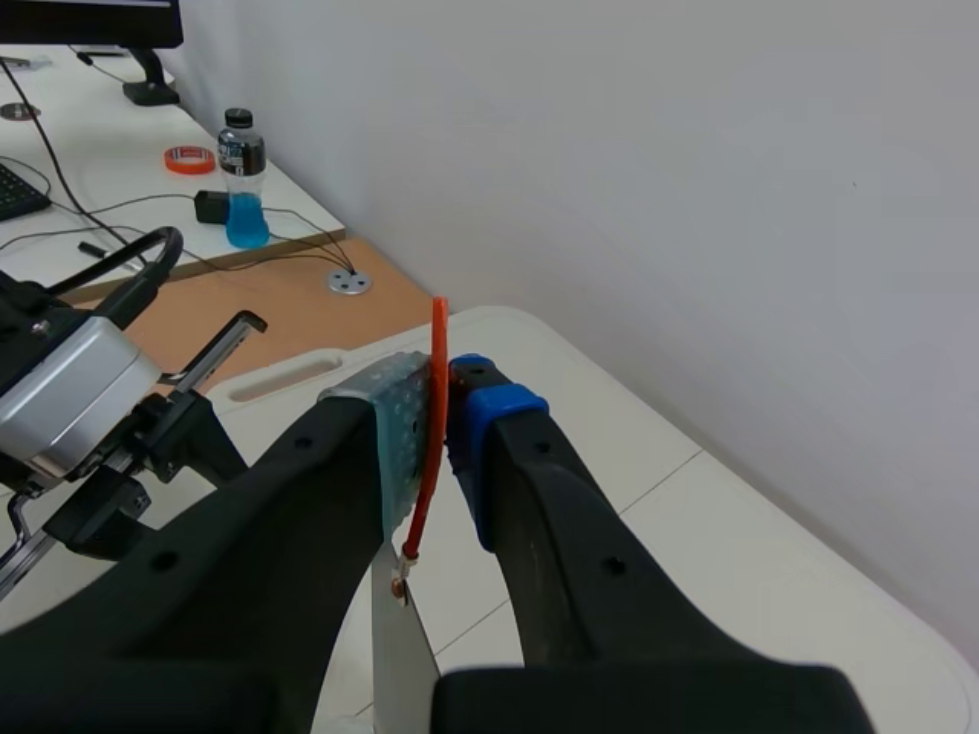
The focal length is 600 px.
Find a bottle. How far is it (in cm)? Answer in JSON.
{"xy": [239, 141], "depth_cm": 89.9}
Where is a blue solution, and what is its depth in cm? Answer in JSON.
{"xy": [247, 228], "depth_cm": 100.1}
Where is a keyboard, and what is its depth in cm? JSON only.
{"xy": [28, 199], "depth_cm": 96.0}
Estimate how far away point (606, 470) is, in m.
0.518
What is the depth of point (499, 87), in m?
0.757
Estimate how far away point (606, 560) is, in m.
0.066
